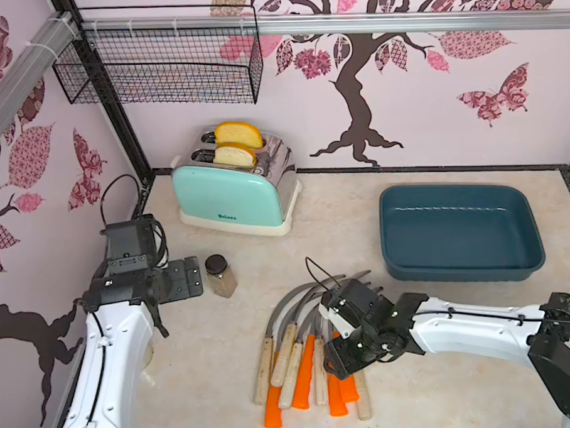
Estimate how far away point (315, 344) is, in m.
0.91
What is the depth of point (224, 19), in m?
0.94
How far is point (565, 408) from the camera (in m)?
0.50
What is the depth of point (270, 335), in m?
0.94
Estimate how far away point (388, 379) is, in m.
0.88
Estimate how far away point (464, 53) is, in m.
1.03
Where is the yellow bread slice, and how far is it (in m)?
(240, 133), 1.027 m
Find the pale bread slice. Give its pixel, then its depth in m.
(226, 154), 0.996 m
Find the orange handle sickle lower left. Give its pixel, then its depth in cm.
(274, 408), 83.1 cm
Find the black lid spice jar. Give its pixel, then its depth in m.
(224, 284), 0.957 m
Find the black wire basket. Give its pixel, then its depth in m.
(102, 67), 0.994 m
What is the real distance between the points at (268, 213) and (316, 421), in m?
0.45
